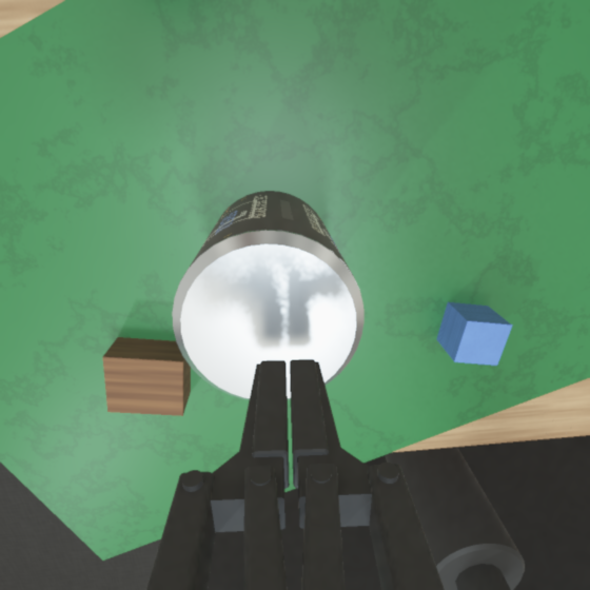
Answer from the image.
Prompt: Camera-to-can at (x=267, y=295) range? Answer in millimetres. A rough figure will do. Use a full sentence.
Response: Judging by eye, the can at (x=267, y=295) is 141 millimeters from the camera.

Prompt: How far is the spot at pixel (x=90, y=537) located from the can at (x=267, y=295)? Answer in millimetres. A rough figure will do. Use a full sentence.
Response: The direct distance between the spot at pixel (x=90, y=537) and the can at (x=267, y=295) works out to 338 millimeters.

Prompt: Could you estimate how far the cube at (x=473, y=333) is from the camera? Answer in millimetres. A rough figure will do. Use a full sentence.
Response: The estimated depth of the cube at (x=473, y=333) from the camera is 245 millimeters.

Prompt: Distance of the spot at pixel (x=366, y=152) from the lens? Answer in millimetres. A rough figure will do. Use a full sentence.
Response: Looking through the camera, the spot at pixel (x=366, y=152) is about 228 millimeters away.

Prompt: Need depth of the block at (x=146, y=377) from the camera. Answer in millimetres. A rough figure will do. Use a full sentence.
Response: In this image, the depth of the block at (x=146, y=377) is roughly 249 millimeters.

Prompt: Report the point-to-point distance between the block at (x=146, y=377) and the cube at (x=473, y=333). Answer in millimetres. A rough figure will do. Use a full sentence.
Response: A straight line from the block at (x=146, y=377) to the cube at (x=473, y=333) would be 211 millimeters long.

Prompt: Tell me the distance from the viewpoint to the spot at pixel (x=197, y=282). Answer in millimetres. A rough figure will do. Use a full sentence.
Response: The spot at pixel (x=197, y=282) appears at a camera distance of 137 millimeters.

Prompt: Estimate, in the real 3D scene, the distance from the spot at pixel (x=227, y=159) to the spot at pixel (x=550, y=528). Answer in millimetres. A rough figure will do. Use a full sentence.
Response: As the crow flies, the spot at pixel (x=227, y=159) to the spot at pixel (x=550, y=528) is 709 millimeters.

